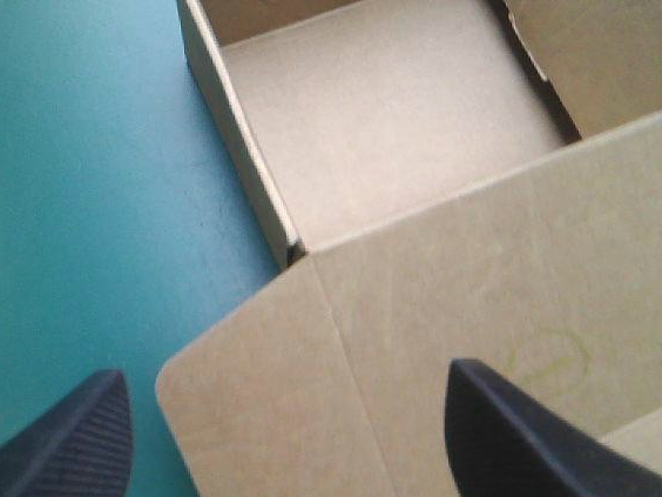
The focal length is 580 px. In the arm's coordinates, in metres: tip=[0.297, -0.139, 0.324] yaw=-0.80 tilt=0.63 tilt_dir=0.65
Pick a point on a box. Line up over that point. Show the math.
Box: pixel (313, 370)
Going straight down, the gripper lands at: (257, 409)
Offset right in the picture ≈ 0.031 m
Offset up in the picture ≈ 0.019 m
Picture right, in the arm's axes = (cos(yaw), sin(yaw)) = (cos(-0.80), sin(-0.80)) = (0.697, -0.717)
Picture up, in the arm's axes = (-sin(yaw), cos(yaw)) = (0.717, 0.697)
Move = offset right × picture right + offset up × picture up = 0.031 × (0.697, -0.717) + 0.019 × (0.717, 0.697) = (0.035, -0.009) m
Target = tip + move = (0.297, -0.139) + (0.035, -0.009) = (0.332, -0.148) m
Distance to move = √(0.035² + (-0.009)²) = 0.036 m
Lined up before moving (within 0.02 m)? 0.036 ≥ 0.02, so no
